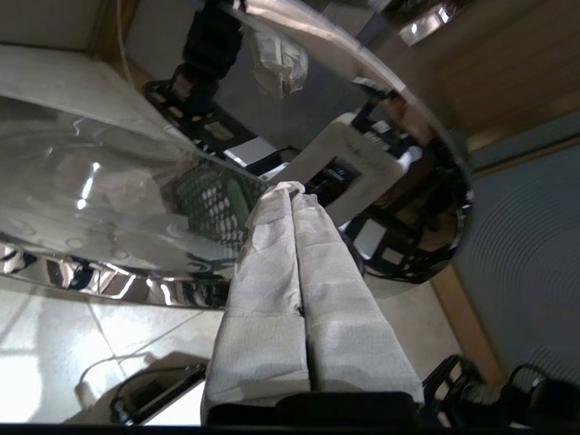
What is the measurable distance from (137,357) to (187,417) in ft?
0.852

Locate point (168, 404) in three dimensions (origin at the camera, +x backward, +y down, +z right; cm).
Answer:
(-64.9, 32.0, -20.8)

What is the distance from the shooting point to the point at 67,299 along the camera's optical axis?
2.611ft

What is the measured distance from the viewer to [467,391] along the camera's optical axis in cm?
55.4

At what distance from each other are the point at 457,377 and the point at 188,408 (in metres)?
0.425

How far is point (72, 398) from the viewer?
74.6cm

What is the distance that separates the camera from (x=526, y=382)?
0.523 m

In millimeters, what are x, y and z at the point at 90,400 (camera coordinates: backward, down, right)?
(-763, 375, -409)

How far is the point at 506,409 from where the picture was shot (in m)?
0.509

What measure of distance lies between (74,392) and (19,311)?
0.198m

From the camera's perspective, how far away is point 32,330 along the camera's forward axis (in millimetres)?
742

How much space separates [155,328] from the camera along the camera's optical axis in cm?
87.8

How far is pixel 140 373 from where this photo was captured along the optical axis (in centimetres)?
82.6

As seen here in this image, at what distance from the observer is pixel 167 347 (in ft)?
2.883

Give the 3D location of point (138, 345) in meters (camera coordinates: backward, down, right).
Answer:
(-0.846, 0.287, -0.338)
